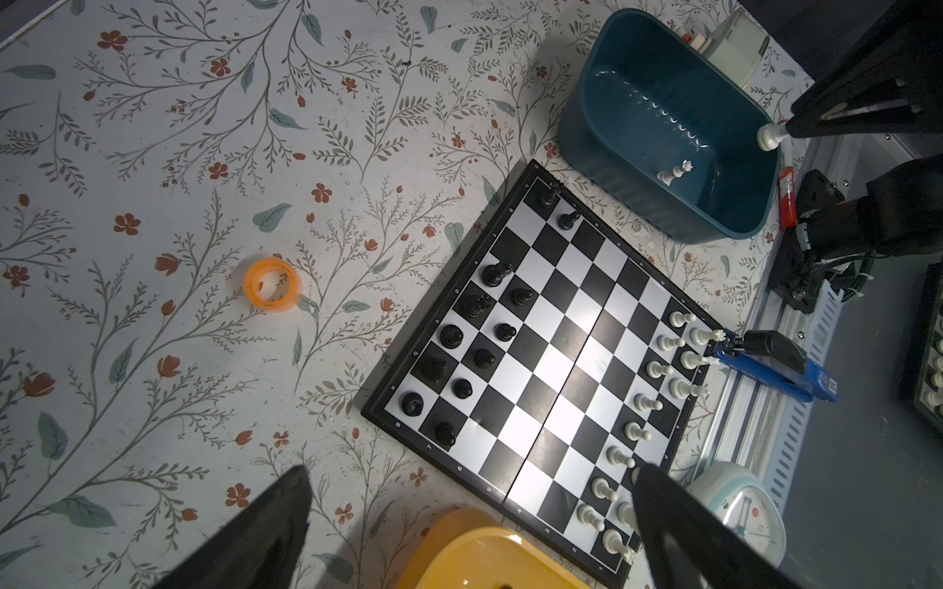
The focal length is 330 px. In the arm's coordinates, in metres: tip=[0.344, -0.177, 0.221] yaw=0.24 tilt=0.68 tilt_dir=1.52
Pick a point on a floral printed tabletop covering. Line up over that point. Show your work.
Floral printed tabletop covering: at (217, 133)
Spot straight below the gripper: (418, 405)
Gap right in the image ~ -0.172 m
Gap up in the image ~ 0.213 m
Image right, in the arm's axes = (cos(yaw), sin(yaw)) = (cos(0.24), sin(0.24)) = (0.971, 0.238)
Image up, in the arm's axes = (-sin(yaw), cos(yaw)) = (-0.238, 0.971)
Move = gap right * image right + gap up * image up = -0.172 * (0.971, 0.238) + 0.213 * (-0.238, 0.971) = (-0.218, 0.166) m
Target = tip + move = (0.344, -0.177) + (-0.218, 0.166) = (0.126, -0.011) m
Length of the move = sqrt((-0.218)**2 + 0.166**2) = 0.274 m
Lined up before moving (within 0.02 m)? 0.274 >= 0.02, so no
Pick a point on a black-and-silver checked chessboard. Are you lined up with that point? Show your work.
Black-and-silver checked chessboard: at (548, 410)
Spot straight below the gripper: (418, 405)
Gap right in the image ~ 0.120 m
Gap up in the image ~ -0.010 m
Image right, in the arm's axes = (cos(yaw), sin(yaw)) = (cos(0.24), sin(0.24)) = (0.971, 0.238)
Image up, in the arm's axes = (-sin(yaw), cos(yaw)) = (-0.238, 0.971)
Move = gap right * image right + gap up * image up = 0.120 * (0.971, 0.238) + (-0.010) * (-0.238, 0.971) = (0.119, 0.019) m
Target = tip + move = (0.344, -0.177) + (0.119, 0.019) = (0.463, -0.158) m
Length of the move = sqrt(0.119**2 + 0.019**2) = 0.121 m
Lined up (within 0.02 m)? 0.121 >= 0.02, so no
